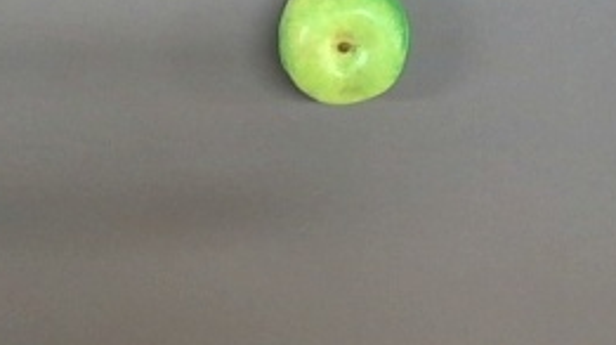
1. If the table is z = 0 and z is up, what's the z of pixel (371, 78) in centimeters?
Its height is 6 cm.
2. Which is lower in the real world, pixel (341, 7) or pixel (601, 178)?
Pixel (601, 178) is lower.
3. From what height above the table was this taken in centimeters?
The camera is at 60 cm.
